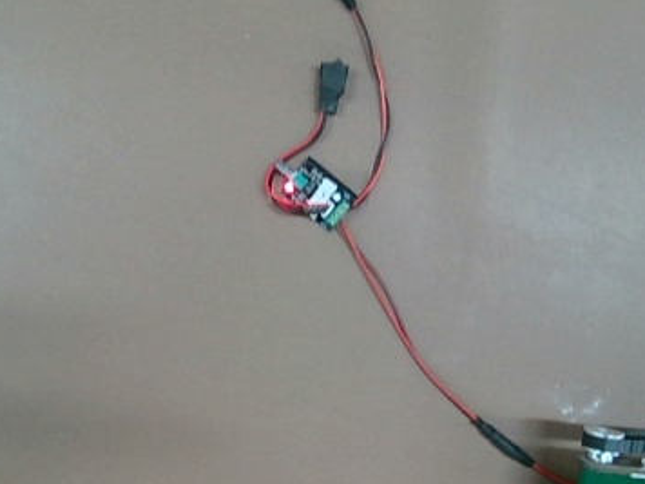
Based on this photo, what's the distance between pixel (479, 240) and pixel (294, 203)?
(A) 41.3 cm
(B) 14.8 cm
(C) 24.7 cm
(B) 14.8 cm
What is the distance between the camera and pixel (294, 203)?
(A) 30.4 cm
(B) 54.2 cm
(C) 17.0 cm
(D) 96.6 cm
(B) 54.2 cm
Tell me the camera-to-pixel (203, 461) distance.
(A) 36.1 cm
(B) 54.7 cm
(B) 54.7 cm
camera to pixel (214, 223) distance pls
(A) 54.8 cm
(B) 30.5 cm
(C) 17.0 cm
(A) 54.8 cm
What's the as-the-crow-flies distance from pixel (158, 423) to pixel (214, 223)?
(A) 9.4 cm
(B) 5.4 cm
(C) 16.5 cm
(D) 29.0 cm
(C) 16.5 cm
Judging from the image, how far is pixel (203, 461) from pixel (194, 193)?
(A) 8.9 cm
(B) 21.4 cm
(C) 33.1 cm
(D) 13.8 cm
(B) 21.4 cm
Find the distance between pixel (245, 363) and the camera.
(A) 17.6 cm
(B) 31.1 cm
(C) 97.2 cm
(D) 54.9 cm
(D) 54.9 cm
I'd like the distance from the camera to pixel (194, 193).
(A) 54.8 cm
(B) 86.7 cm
(A) 54.8 cm
